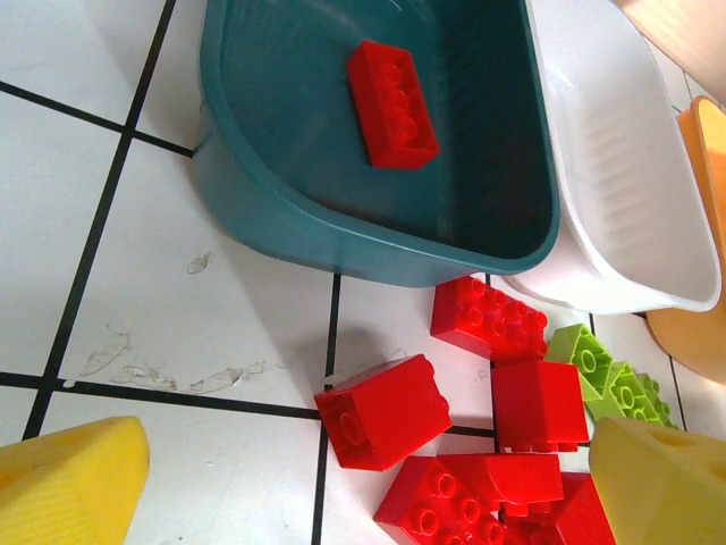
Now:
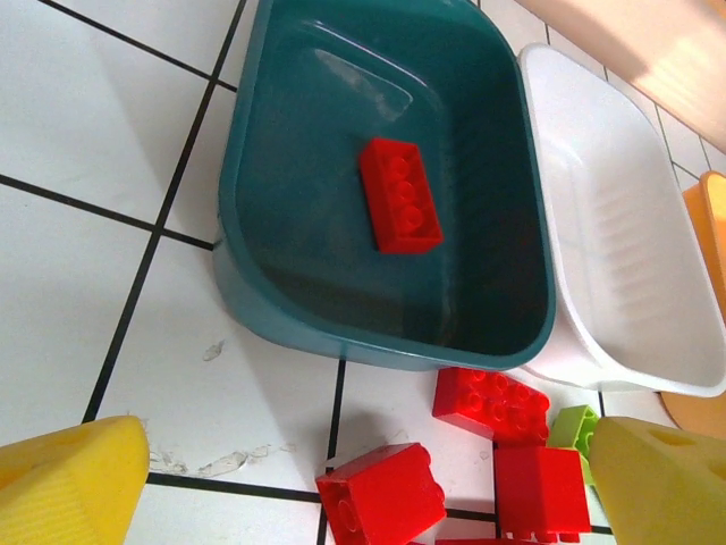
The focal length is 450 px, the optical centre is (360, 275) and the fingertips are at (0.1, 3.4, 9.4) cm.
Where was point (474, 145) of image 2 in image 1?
[469, 57]
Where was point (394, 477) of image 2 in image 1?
[398, 387]
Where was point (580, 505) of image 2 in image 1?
[578, 416]
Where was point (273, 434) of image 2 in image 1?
[268, 350]
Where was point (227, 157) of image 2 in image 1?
[206, 33]
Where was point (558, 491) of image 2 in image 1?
[558, 402]
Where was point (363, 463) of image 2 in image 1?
[365, 376]
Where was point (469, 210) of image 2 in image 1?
[464, 125]
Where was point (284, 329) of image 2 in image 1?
[278, 230]
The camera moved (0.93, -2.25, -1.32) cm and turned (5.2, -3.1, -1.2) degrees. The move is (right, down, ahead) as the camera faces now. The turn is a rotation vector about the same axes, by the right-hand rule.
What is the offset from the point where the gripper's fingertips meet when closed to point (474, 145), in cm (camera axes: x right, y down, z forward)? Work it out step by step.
Same point in image 1: (469, 57)
Lens distortion: small
With the camera's turn undone = (469, 57) rotated by (-5.2, 3.1, 1.2) degrees = (494, 105)
Parallax in y = 105 − 145 = -40 px
Pixels from centre = 105 − 275 = -170 px
Depth = (focal length × move down − pixels from centre × move ahead) / parallax = (450 × (-2.25) − (-170) × (-1.32)) / (-40) = (-1012.5 − 224.4) / (-40) = -1236.9 / (-40) = 30.9 cm
Right of the camera = (x − centre x) × depth / focal length = (474 − 360) × 30.9 / 450 = 7.8 cm
Down from the camera = (y − centre y) × depth / focal length = (145 − 275) × 30.9 / 450 = -8.9 cm
From the fingertips = (right, down, depth) − fingertips = (7.8, -8.9, 30.9) − (0.1, 3.4, 9.4) = (7.7, -12.3, 21.5) cm
Would the fingertips close on that exact spot? no
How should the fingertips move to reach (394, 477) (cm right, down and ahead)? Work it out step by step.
Same point in image 1: (398, 387)
Lens distortion: small
With the camera's turn undone = (398, 387) rotated by (-5.2, 3.1, 1.2) degrees = (421, 433)
Parallax in y = 433 − 477 = -44 px
Pixels from centre = 433 − 275 = 158 px
Depth = (focal length × move down − pixels from centre × move ahead) / parallax = (450 × (-2.25) − 158 × (-1.32)) / (-44) = (-1012.5 − (-208.56)) / (-44) = -803.94 / (-44) = 18.3 cm
Right of the camera = (x − centre x) × depth / focal length = (394 − 360) × 18.3 / 450 = 1.4 cm
Down from the camera = (y − centre y) × depth / focal length = (477 − 275) × 18.3 / 450 = 8.2 cm
From the fingertips = (right, down, depth) − fingertips = (1.4, 8.2, 18.3) − (0.1, 3.4, 9.4) = (1.3, 4.8, 8.9) cm
Would the fingertips close on that exact spot? no
